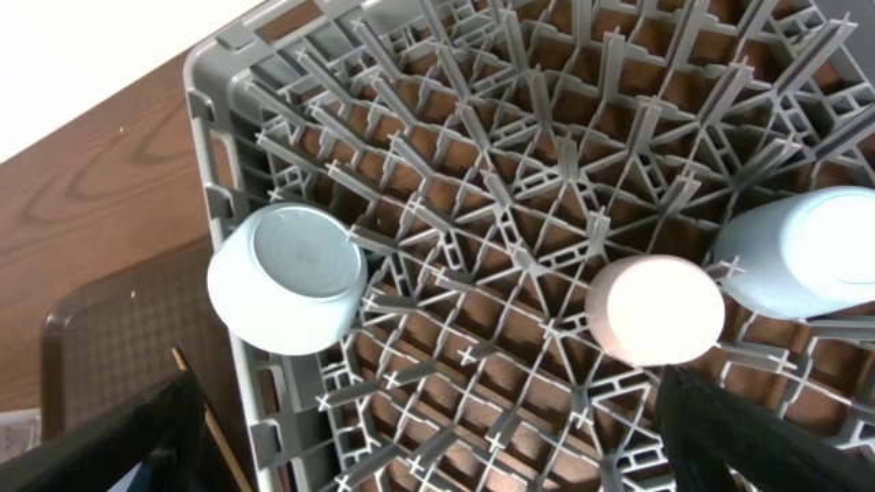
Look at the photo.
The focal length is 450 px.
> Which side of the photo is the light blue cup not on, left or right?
Left.
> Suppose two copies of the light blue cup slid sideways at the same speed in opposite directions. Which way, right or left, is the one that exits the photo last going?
Left.
